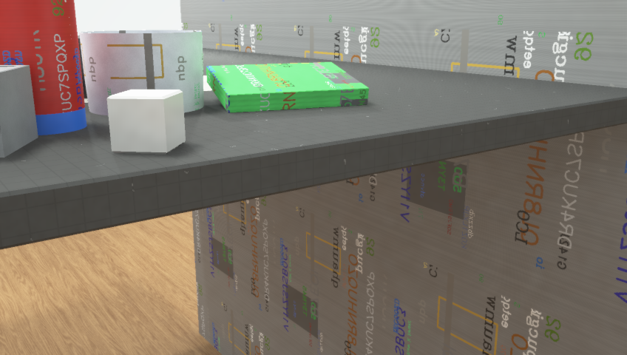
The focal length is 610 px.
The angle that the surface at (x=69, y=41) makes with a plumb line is 0°.
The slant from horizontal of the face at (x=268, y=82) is 10°.
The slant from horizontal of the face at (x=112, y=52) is 89°.
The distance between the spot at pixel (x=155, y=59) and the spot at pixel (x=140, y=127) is 156 mm.
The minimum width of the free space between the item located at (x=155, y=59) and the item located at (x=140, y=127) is 110 mm.
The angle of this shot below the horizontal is 15°.
